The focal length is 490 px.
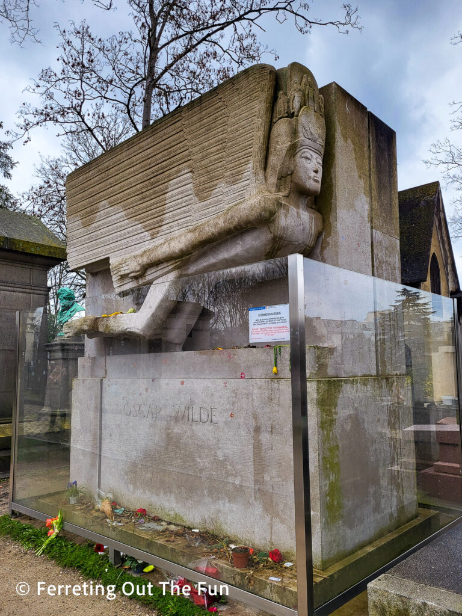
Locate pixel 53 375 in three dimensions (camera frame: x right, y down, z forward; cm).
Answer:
(-188, 71, 523)

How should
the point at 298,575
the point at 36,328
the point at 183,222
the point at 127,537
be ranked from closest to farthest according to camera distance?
the point at 298,575 → the point at 127,537 → the point at 183,222 → the point at 36,328

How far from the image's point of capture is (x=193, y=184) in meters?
4.69

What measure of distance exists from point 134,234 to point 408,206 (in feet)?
29.9

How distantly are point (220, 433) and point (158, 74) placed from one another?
33.9 feet

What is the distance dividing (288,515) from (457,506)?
2.18 metres

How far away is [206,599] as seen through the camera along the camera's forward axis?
3256 millimetres

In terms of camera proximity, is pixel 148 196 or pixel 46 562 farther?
pixel 148 196

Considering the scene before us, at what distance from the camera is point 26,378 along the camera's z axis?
18.5 feet

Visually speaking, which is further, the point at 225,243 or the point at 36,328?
the point at 36,328

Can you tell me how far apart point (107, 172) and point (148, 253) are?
1.66 meters

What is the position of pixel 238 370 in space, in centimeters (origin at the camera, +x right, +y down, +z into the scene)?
(5, 45, 360)

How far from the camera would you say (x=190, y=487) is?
3662 millimetres

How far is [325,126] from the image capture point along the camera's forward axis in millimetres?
4117

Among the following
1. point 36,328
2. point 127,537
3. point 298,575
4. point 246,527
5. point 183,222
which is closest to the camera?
point 298,575

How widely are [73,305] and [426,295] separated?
3.88 metres

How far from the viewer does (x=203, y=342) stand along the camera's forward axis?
3.89 metres

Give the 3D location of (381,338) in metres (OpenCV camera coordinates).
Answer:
(1.15, 0.23, 3.79)

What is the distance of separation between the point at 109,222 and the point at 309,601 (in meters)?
4.38

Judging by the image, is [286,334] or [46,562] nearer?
[286,334]

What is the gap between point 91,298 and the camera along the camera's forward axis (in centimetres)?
505

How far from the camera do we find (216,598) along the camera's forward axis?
10.8 feet

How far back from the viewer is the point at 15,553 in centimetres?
455
